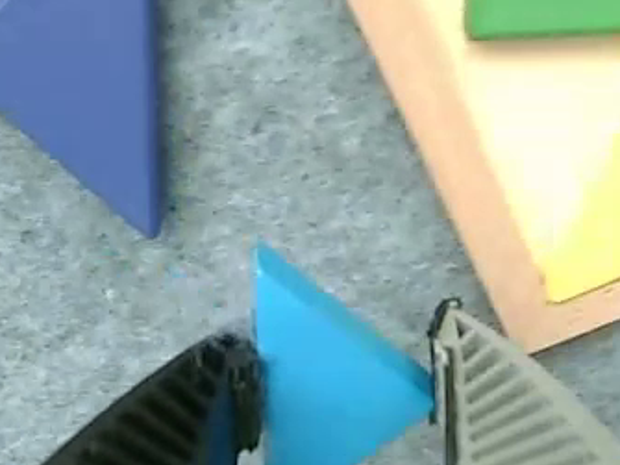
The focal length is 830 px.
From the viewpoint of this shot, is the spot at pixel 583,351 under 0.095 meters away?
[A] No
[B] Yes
A

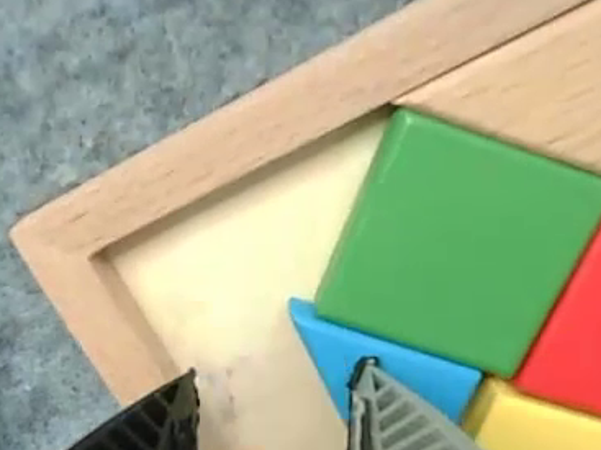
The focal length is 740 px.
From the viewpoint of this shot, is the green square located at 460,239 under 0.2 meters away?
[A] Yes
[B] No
A

